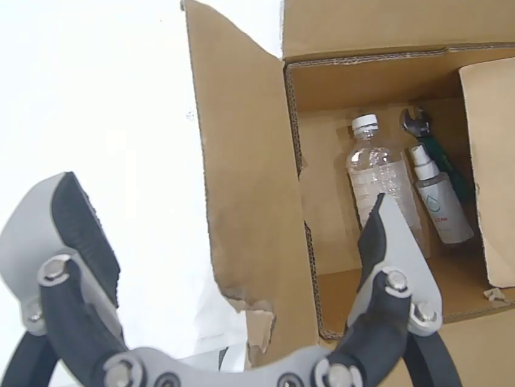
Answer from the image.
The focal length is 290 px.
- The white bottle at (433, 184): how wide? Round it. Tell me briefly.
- Maybe 4 cm.
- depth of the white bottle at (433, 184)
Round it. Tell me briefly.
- Roughly 36 cm.
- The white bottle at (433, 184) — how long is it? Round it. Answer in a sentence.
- I'd put the white bottle at (433, 184) at 14 cm.
